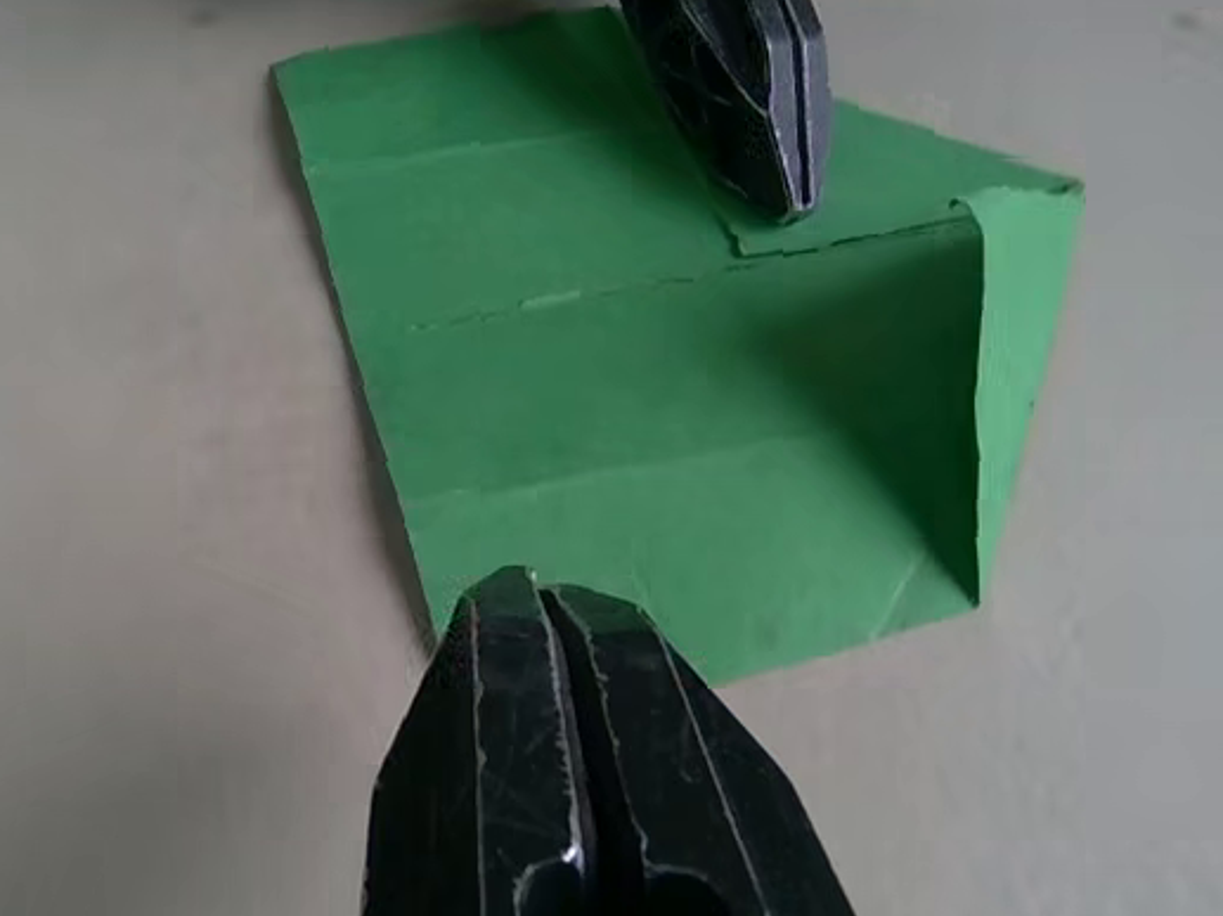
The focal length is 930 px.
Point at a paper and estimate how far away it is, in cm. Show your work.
Position in the image: (708, 415)
Edges: (333, 274), (1024, 423)
Span in pixels = sqrt((1024 - 333)^2 + (423 - 274)^2) = 707 px
Physical span: about 12.1 cm
Depth = focal length * physical span / span in pixels = 930 * 12.1 / 707 = 15.9 cm
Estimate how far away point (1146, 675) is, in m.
0.14
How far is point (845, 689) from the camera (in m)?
0.13
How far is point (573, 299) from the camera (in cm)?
16.5
